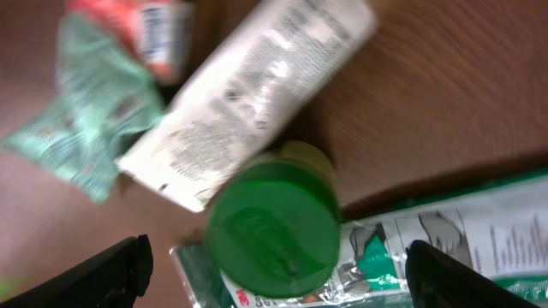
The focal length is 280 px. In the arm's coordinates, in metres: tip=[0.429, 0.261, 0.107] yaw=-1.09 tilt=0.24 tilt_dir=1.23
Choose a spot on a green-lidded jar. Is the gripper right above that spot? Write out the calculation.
Green-lidded jar: at (272, 239)
Going straight down, the gripper lands at: (283, 212)
Offset right in the picture ≈ -0.005 m
Offset up in the picture ≈ -0.014 m
Picture right, in the arm's axes = (cos(yaw), sin(yaw)) = (cos(-1.09), sin(-1.09)) = (0.462, -0.887)
Picture up, in the arm's axes = (-sin(yaw), cos(yaw)) = (0.887, 0.462)
Move = offset right · picture right + offset up · picture up = -0.005 · (0.462, -0.887) + (-0.014) · (0.887, 0.462) = (-0.015, -0.002) m
Goal = tip + move = (0.429, 0.261) + (-0.015, -0.002) = (0.414, 0.259) m
Length of the move = √((-0.015)² + (-0.002)²) = 0.015 m
Lined up (within 0.02 m)? 0.015 < 0.02, so yes
